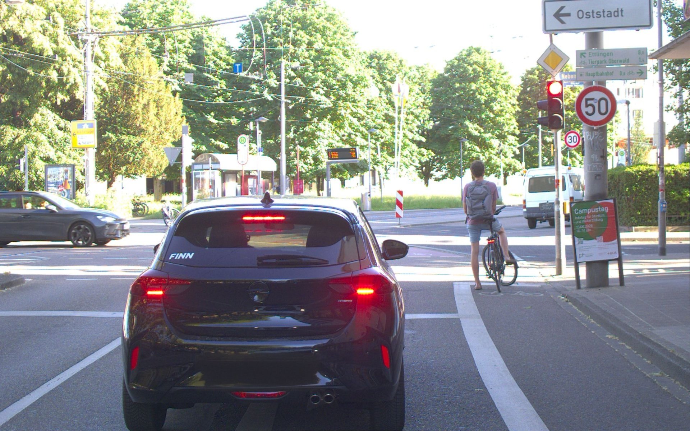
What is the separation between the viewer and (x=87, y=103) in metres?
65.4

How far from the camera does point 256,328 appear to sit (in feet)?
22.9

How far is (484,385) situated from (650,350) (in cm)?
221

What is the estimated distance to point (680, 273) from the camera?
20152 millimetres

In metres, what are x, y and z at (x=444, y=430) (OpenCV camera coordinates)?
(0.65, 1.38, 7.80)

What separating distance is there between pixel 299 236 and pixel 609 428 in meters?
2.32

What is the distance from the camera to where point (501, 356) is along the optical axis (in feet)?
36.0

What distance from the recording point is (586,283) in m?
19.2

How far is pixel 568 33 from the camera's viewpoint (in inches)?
687

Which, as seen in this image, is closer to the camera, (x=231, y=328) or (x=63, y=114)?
(x=231, y=328)

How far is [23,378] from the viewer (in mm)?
9782

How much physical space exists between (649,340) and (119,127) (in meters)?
54.5

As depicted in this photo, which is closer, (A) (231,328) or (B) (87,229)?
(A) (231,328)

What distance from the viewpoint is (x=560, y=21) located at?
1745 centimetres

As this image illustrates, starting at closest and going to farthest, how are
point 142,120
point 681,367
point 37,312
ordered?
point 681,367
point 37,312
point 142,120

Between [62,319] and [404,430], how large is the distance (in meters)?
7.36

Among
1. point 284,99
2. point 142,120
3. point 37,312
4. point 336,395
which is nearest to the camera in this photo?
point 336,395

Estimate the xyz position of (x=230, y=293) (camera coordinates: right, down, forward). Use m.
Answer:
(-0.63, 0.46, 6.95)

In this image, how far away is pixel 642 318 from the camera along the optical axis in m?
13.1

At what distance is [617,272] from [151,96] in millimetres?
44086

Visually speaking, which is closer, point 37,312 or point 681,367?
point 681,367

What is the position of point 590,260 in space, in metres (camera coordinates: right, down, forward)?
(5.01, 1.00, 24.94)

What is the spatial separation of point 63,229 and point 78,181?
2619cm
